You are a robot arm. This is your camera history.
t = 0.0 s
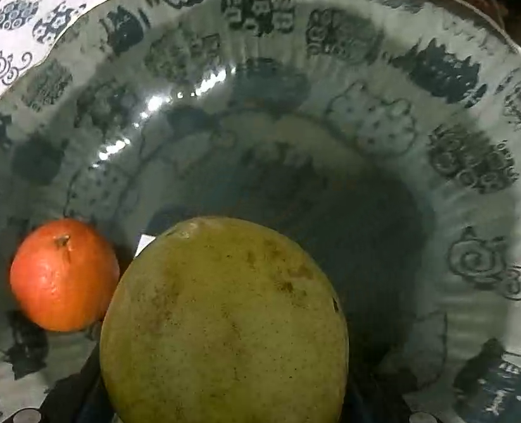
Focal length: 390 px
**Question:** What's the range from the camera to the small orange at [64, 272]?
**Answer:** ~13.1cm.

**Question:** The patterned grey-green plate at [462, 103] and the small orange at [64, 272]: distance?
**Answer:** ~19.0cm.

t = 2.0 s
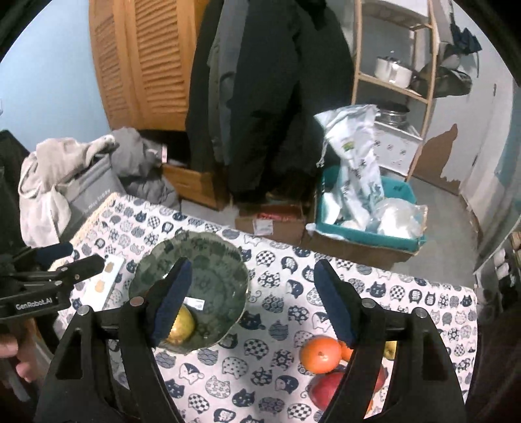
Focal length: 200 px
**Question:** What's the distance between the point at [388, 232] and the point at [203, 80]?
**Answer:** ~70.2cm.

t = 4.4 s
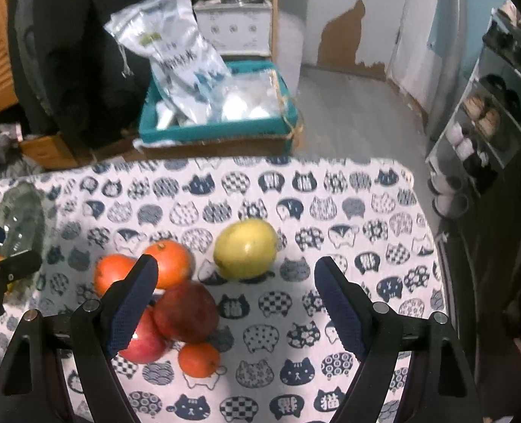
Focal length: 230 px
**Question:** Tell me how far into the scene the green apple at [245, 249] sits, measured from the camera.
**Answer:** ~25.3cm.

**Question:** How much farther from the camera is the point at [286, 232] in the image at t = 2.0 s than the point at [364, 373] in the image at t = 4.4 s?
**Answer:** 73.5cm.

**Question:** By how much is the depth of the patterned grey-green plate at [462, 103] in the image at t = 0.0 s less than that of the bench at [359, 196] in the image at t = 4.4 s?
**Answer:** 18.4cm.

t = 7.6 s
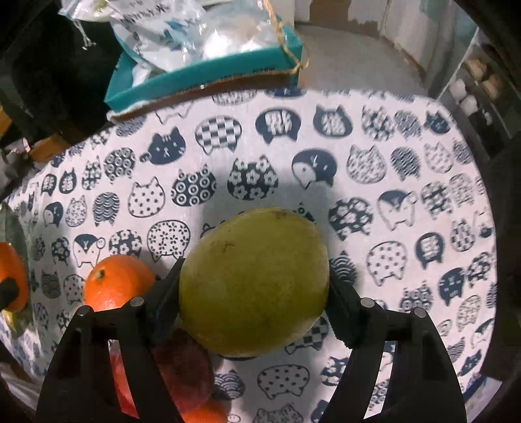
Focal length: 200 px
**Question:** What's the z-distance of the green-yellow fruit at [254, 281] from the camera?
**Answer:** ~7.4cm.

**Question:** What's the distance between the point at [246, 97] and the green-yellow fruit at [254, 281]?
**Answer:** ~16.1cm.

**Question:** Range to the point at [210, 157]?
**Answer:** ~16.8cm.

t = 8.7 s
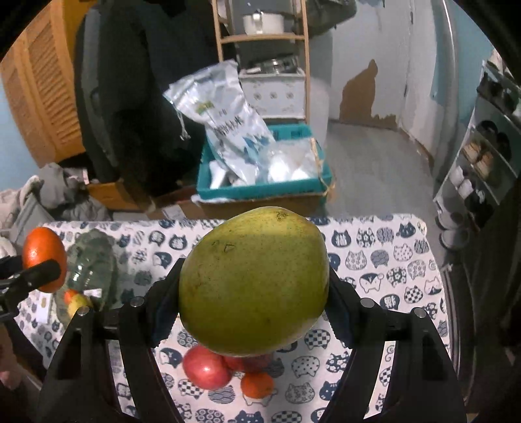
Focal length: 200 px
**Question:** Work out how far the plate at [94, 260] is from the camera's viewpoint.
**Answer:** ~37.3cm.

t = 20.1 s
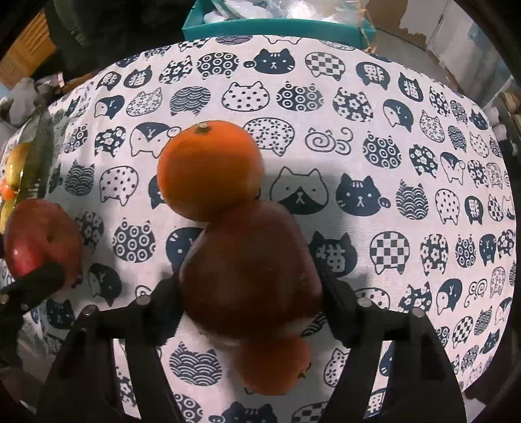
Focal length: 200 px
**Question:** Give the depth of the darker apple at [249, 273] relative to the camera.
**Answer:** ~6.8cm.

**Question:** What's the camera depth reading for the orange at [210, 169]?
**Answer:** ~9.4cm.

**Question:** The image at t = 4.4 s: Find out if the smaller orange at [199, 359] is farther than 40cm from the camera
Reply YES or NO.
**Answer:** NO.

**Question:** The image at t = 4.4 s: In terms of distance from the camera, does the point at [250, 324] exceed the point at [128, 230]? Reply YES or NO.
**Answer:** NO.

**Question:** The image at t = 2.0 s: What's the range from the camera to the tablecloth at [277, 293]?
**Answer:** ~33.7cm.

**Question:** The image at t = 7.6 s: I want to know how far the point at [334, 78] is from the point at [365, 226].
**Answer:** ~87.0cm.

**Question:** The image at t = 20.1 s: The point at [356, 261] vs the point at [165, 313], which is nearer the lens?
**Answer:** The point at [165, 313].

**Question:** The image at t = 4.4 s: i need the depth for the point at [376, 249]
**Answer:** ~30.7cm.

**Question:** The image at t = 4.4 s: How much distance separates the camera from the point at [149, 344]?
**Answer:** ~18.2cm.

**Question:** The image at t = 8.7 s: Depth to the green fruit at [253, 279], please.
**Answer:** ~7.5cm.

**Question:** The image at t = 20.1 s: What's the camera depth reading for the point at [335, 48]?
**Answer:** ~14.7cm.

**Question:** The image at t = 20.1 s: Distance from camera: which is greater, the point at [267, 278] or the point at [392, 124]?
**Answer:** The point at [392, 124].

